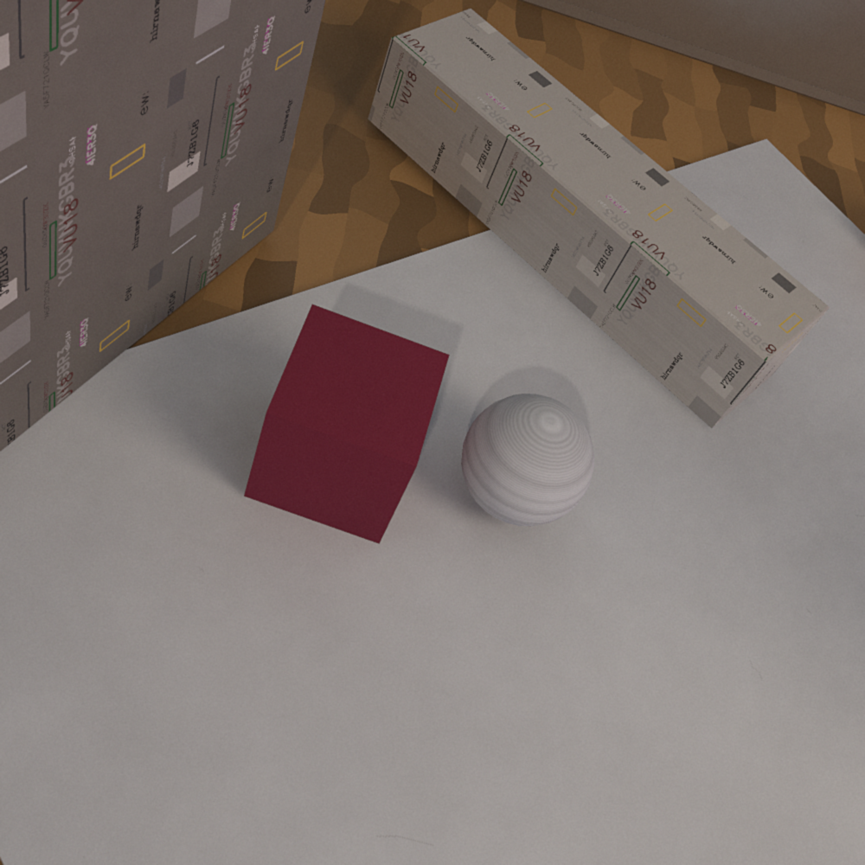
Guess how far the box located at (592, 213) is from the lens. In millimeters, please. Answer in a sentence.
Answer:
It's 403 mm away.
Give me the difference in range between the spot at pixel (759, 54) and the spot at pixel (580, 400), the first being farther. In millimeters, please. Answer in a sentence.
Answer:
It's 157 mm deeper.
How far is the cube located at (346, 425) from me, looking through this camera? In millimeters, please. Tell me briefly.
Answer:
Close to 311 mm.
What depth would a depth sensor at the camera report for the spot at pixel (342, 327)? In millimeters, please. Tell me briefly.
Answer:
Looks like 332 mm.
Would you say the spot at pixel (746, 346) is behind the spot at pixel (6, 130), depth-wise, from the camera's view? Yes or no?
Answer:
yes
